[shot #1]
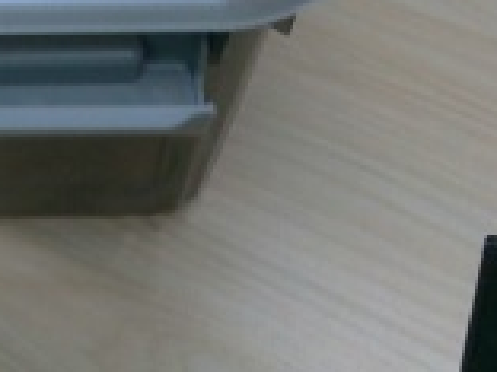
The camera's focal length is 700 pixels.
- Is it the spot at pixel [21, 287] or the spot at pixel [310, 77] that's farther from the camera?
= spot at pixel [310, 77]
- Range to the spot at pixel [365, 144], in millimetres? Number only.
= 320
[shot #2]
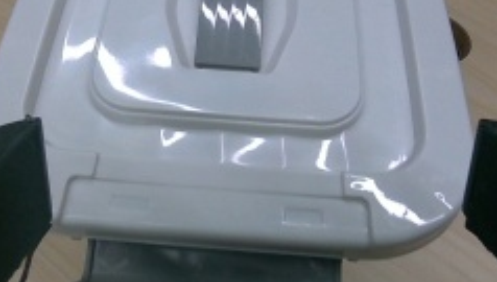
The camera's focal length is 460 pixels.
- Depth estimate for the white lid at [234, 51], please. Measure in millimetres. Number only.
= 164
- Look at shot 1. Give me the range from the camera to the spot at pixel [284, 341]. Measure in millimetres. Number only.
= 259
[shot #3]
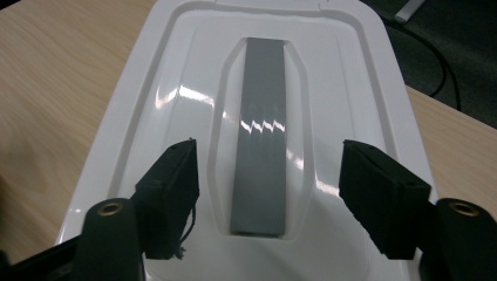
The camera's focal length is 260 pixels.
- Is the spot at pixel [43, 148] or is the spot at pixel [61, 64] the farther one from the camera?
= spot at pixel [61, 64]
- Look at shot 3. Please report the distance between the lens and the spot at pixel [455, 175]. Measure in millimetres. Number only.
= 274
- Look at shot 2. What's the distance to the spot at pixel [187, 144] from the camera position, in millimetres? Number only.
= 150
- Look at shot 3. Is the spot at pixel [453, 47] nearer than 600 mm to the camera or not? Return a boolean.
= False
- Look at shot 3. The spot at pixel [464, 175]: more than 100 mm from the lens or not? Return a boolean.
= True
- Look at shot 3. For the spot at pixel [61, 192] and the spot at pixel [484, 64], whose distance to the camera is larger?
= spot at pixel [484, 64]
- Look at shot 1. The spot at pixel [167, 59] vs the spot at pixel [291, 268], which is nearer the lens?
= spot at pixel [167, 59]
